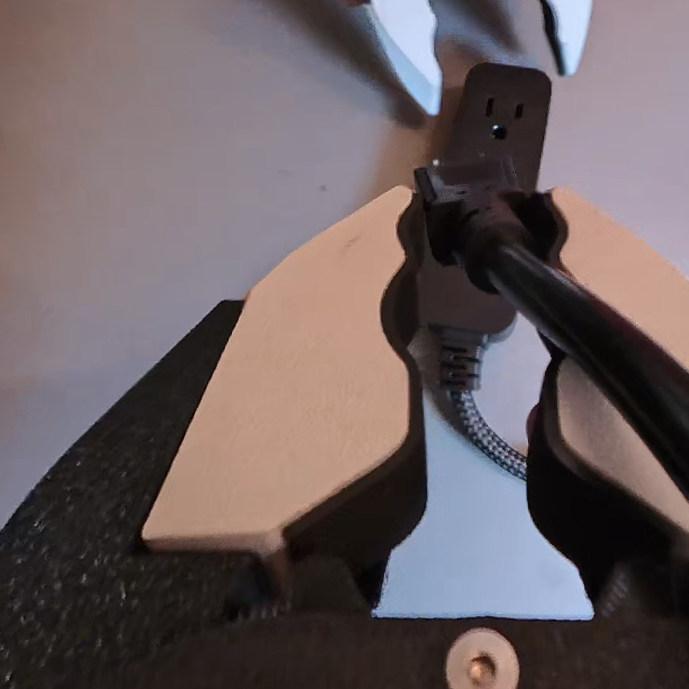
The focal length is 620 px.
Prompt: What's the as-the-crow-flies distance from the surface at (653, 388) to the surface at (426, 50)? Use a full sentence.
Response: The Euclidean distance from the surface at (653, 388) to the surface at (426, 50) measures 20.6 centimetres.

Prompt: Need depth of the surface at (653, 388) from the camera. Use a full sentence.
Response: The camera's distance to the surface at (653, 388) comes out to 6.5 centimetres.

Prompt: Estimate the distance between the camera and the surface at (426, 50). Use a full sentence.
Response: Relative to the camera, the surface at (426, 50) sits at a depth of 23.1 centimetres.

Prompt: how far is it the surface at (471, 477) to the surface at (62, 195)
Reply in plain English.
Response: Straight-line distance, the surface at (471, 477) to the surface at (62, 195): 21.0 centimetres.

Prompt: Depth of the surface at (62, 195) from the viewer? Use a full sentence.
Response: The camera's distance to the surface at (62, 195) comes out to 29.4 centimetres.

